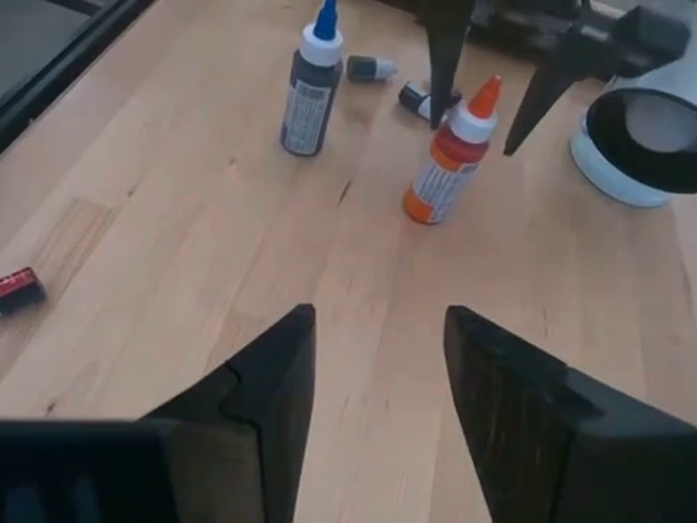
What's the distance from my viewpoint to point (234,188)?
33.6 centimetres
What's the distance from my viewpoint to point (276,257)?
31.2 centimetres
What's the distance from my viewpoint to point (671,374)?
33.4 centimetres
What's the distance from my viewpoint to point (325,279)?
31.2 centimetres
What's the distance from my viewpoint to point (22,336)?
24.8 centimetres
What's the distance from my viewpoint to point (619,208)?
42.1 centimetres
